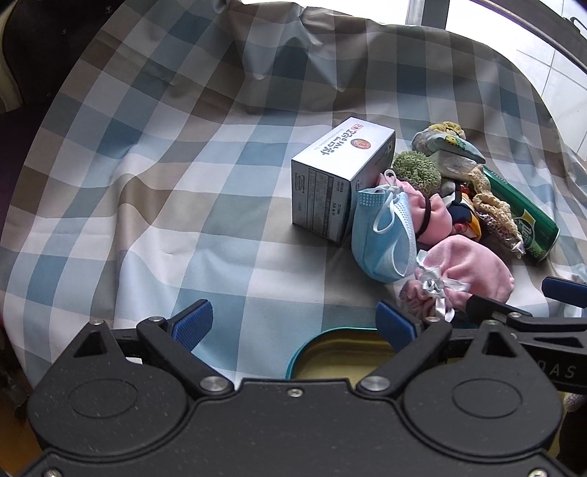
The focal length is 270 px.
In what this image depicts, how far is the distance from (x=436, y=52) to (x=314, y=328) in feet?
1.853

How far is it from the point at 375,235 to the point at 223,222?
0.513 feet

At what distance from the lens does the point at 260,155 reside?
0.365m

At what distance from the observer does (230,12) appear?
1.230ft

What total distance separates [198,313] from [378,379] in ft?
0.294

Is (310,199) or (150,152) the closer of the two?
(310,199)

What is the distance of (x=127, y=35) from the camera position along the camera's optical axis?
30.3cm

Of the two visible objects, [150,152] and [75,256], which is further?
[150,152]

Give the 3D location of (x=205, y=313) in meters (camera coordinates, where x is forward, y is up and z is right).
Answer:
(0.127, -0.037, -0.045)

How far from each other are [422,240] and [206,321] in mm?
214

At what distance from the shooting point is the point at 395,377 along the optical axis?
62 millimetres

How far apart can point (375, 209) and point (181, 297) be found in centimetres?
17.8

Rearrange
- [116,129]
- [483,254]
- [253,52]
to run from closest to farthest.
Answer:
[483,254] < [116,129] < [253,52]

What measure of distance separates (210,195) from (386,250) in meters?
0.207

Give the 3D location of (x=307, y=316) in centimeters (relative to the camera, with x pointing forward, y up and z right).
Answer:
(21.1, -6.1, 0.9)

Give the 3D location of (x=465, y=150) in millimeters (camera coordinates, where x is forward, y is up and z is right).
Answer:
(266, 105, 198)

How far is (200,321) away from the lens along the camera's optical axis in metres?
0.123

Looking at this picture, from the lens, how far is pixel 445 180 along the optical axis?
28.0 cm

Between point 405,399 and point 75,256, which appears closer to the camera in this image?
point 405,399

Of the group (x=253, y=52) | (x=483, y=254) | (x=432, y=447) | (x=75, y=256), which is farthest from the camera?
(x=253, y=52)

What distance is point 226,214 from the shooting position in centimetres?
28.4

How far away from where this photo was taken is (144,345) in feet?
0.271

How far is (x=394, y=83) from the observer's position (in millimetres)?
448
